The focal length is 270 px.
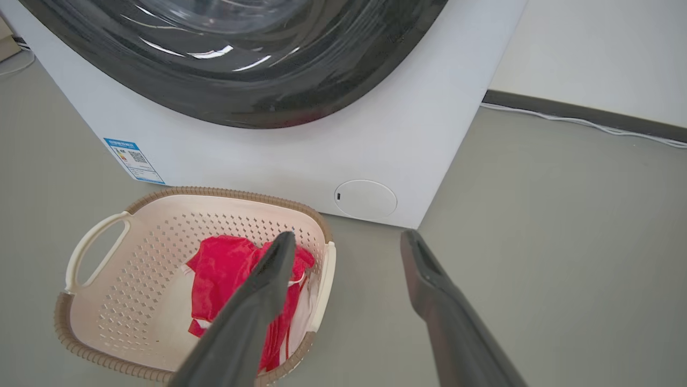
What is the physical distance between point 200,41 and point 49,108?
921 mm

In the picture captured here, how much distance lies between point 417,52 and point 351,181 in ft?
0.736

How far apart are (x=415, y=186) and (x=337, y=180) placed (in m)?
0.132

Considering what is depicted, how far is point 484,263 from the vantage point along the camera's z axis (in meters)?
0.527

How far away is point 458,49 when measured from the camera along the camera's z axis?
26.7cm

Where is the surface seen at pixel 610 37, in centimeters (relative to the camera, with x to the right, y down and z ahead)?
(90.9, -60.9, 83.8)

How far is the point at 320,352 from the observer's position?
41.1cm

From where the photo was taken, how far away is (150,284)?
0.416 m

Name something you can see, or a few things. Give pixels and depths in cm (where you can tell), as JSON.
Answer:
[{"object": "cable", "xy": [579, 121]}, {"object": "laundry basket", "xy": [124, 280], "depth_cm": 37.2}]

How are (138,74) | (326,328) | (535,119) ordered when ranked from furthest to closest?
(535,119)
(326,328)
(138,74)

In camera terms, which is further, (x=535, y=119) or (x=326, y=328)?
(x=535, y=119)

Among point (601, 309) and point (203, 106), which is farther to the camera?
point (601, 309)

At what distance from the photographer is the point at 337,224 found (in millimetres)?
557

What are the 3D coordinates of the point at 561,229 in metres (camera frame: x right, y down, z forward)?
(0.502, 0.032, 0.595)

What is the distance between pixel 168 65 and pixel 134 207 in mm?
203

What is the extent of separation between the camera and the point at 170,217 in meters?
0.424

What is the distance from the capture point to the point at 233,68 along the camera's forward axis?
306 millimetres

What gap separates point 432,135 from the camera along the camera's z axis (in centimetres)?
35.7
